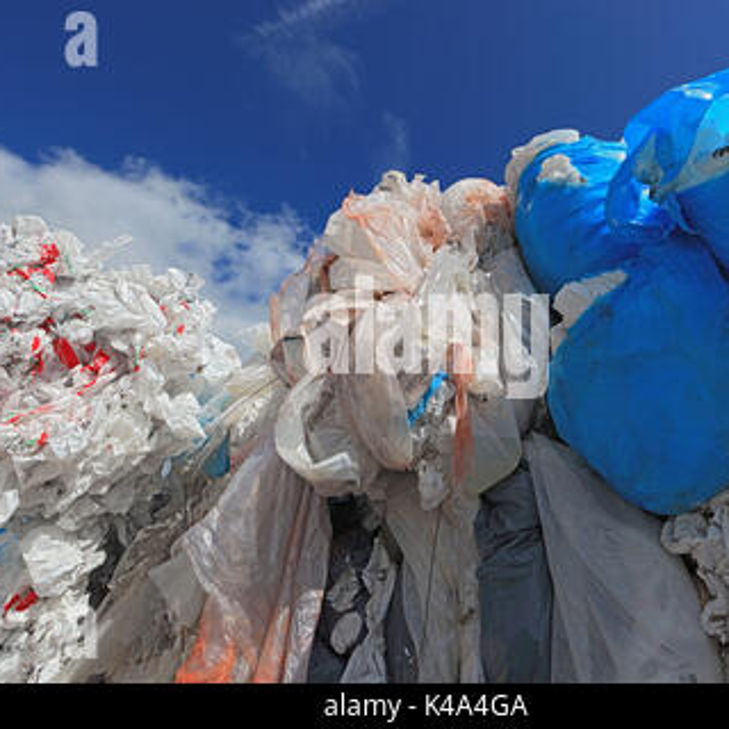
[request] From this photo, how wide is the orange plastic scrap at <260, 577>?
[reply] around 0.34 metres
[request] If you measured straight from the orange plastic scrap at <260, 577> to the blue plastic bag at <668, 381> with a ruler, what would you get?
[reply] around 1.12 metres
